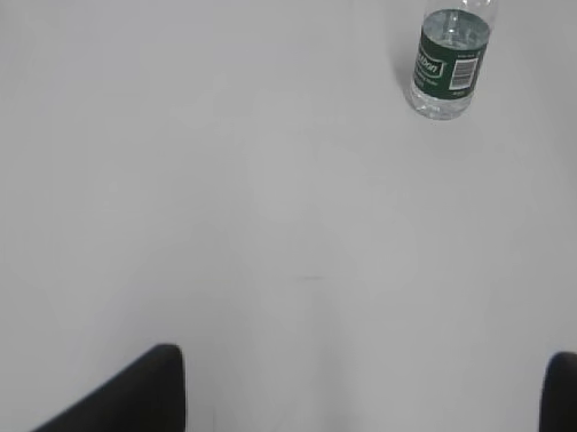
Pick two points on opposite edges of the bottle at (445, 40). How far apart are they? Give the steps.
True size ~ 5.2 cm
Edge pixels: (422, 35), (484, 49)
Apparent size = sqrt((484 - 422)**2 + (49 - 35)**2) = 64 px
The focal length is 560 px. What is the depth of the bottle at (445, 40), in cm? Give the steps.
Depth = focal length * true size / apparent size = 560 * 5.2 / 64 = 45.5 cm
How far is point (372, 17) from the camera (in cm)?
61.8
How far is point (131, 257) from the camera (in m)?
0.399
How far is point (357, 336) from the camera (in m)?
0.371
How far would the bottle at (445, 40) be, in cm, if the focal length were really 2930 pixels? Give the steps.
Depth = focal length * true size / apparent size = 2930 * 5.2 / 64 = 238.1 cm
